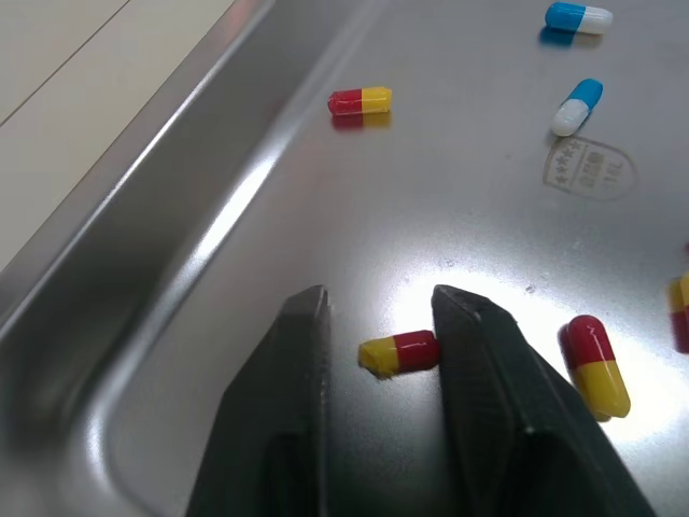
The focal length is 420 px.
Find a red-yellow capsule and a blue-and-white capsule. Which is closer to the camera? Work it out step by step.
Red-yellow capsule: pixel (391, 355), depth ≈ 9.7 cm
Blue-and-white capsule: pixel (585, 96), depth ≈ 11.8 cm
Depths: 9.7 < 11.8
Answer: red-yellow capsule
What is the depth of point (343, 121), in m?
0.14
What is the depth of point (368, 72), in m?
0.14
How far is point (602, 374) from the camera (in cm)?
9.0
